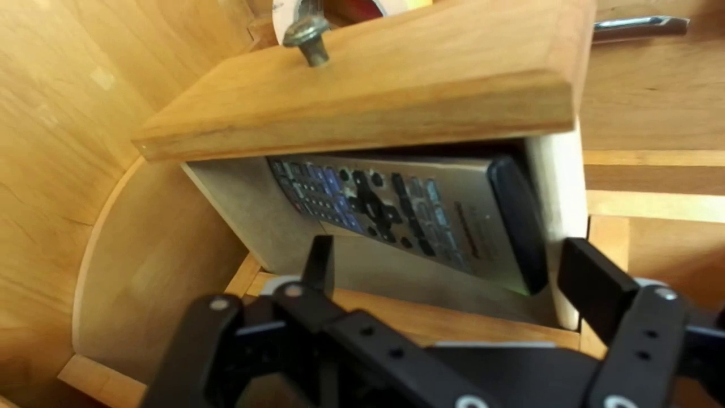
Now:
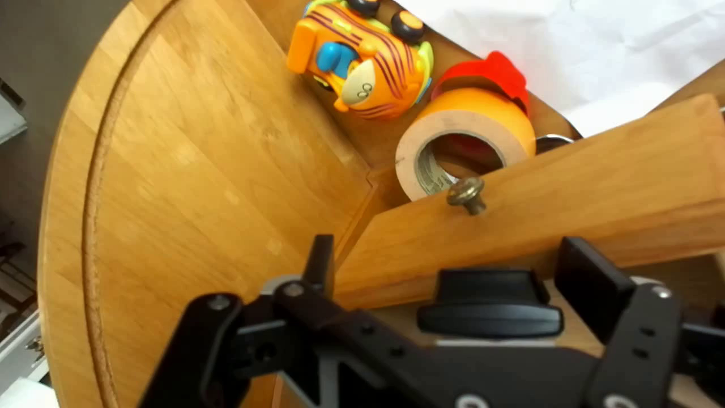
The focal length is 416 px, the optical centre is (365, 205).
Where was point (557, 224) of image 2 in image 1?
[381, 82]
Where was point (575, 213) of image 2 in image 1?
[405, 73]
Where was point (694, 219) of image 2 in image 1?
[511, 90]
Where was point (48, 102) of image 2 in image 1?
out of view
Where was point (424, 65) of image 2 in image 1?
out of view
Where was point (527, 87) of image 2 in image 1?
out of view
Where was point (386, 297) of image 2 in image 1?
[199, 149]
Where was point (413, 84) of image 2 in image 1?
out of view
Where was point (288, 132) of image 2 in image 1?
out of view
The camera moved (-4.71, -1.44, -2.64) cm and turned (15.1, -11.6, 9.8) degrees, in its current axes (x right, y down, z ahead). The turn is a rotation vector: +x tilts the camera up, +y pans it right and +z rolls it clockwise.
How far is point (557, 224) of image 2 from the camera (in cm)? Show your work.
Match in image 1: (381, 82)
Lens distortion: small
With the camera's turn undone = (381, 82) rotated by (-15.1, 11.6, -9.8) degrees = (453, 185)
Shift in x = 453 - 557 = -104 px
Pixels from centre = 453 - 365 = 88 px
Depth = (focal length * move right - pixels from centre * move ahead) / shift = (416 * (-4.71) - 88 * (-2.64)) / (-104) = (-1959.36 - (-232.32)) / (-104) = -1727.04 / (-104) = 16.6 cm
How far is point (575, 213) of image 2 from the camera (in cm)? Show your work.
Match in image 1: (405, 73)
Lens distortion: small
With the camera's turn undone = (405, 73) rotated by (-15.1, 11.6, -9.8) degrees = (475, 172)
Shift in x = 475 - 575 = -100 px
Pixels from centre = 475 - 365 = 110 px
Depth = (focal length * move right - pixels from centre * move ahead) / shift = (416 * (-4.71) - 110 * (-2.64)) / (-100) = (-1959.36 - (-290.4)) / (-100) = -1668.96 / (-100) = 16.7 cm
